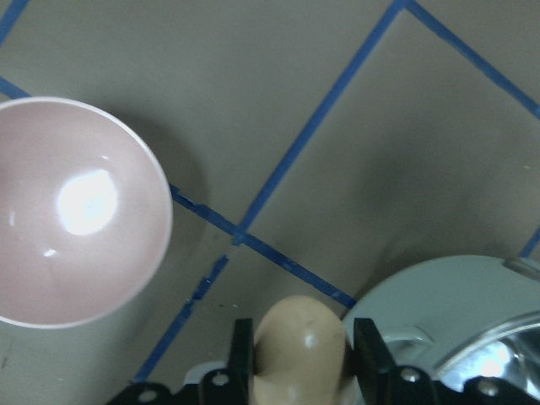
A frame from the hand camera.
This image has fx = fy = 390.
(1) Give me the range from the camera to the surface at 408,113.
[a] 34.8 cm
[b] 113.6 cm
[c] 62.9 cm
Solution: a
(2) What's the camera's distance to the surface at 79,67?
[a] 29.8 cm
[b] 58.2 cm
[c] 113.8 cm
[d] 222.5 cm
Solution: a
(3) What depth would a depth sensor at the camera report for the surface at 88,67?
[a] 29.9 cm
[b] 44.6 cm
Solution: a
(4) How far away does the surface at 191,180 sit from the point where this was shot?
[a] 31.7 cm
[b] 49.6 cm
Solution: a
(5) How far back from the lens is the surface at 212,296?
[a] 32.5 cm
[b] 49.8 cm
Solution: a
